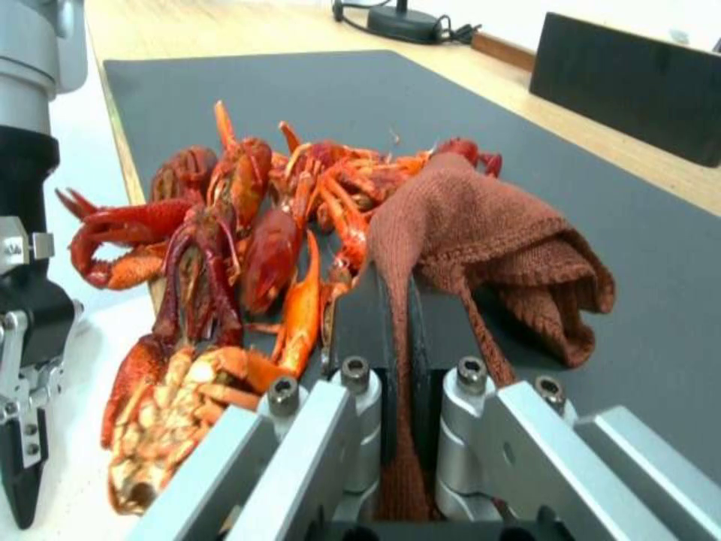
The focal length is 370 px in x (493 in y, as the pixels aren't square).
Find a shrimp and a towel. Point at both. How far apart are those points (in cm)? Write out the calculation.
Shrimp: pixel (272, 252), depth ≈ 17.3 cm
Towel: pixel (481, 240), depth ≈ 13.9 cm
Gap across the image ≈ 8.7 cm
Depth gap = 17.3 - 13.9 = 3.4 cm
Straight-line distance = sqrt(gap across the image^2 + depth gap^2) = sqrt(8.7^2 + 3.4^2) = 9.3 cm
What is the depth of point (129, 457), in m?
0.12
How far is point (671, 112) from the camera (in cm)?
41.3
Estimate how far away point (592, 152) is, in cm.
39.3
